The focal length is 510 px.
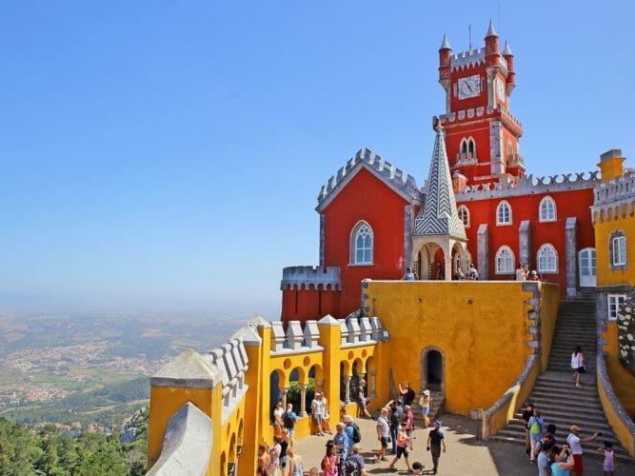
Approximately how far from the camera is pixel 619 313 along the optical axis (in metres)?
17.4

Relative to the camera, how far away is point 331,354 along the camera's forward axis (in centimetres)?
1648

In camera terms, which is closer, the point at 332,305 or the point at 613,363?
the point at 613,363

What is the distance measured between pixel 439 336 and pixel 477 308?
1732 millimetres

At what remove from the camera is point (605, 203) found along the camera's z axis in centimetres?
1879

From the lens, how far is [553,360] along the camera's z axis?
61.5 feet

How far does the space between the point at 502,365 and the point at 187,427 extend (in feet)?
45.9

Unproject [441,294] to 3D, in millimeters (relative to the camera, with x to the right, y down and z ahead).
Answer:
(4603, 2108, 18751)

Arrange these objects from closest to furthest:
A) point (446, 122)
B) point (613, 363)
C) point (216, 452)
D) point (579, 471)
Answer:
1. point (216, 452)
2. point (579, 471)
3. point (613, 363)
4. point (446, 122)

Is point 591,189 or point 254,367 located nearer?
point 254,367

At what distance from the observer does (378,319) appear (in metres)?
19.7

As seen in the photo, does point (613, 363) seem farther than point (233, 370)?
Yes

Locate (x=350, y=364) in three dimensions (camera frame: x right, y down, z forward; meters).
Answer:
(1.17, 4.42, 17.68)

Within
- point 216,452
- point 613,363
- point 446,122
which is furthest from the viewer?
point 446,122

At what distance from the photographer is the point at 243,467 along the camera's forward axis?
1192cm

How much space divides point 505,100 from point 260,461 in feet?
102

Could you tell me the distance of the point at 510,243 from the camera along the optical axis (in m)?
26.1

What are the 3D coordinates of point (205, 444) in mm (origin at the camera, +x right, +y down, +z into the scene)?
(-1458, 2677, 6568)

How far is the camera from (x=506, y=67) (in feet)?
115

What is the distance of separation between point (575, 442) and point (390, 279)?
12.9m

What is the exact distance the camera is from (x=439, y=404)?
716 inches

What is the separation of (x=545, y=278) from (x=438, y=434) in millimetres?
15309

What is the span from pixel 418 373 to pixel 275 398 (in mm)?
6856
